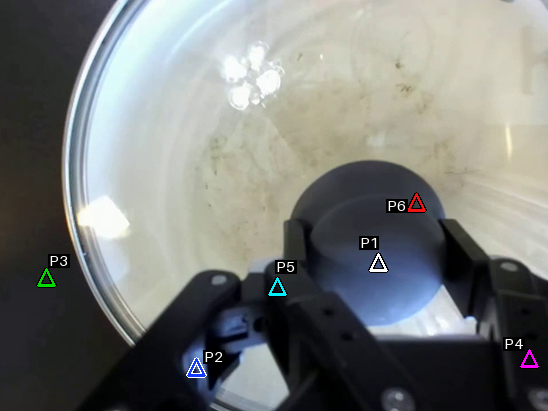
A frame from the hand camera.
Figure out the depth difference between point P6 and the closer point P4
about 0.081 m
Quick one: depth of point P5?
about 0.115 m
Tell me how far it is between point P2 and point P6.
about 0.104 m
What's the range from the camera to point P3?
about 0.325 m
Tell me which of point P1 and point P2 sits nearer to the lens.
point P2
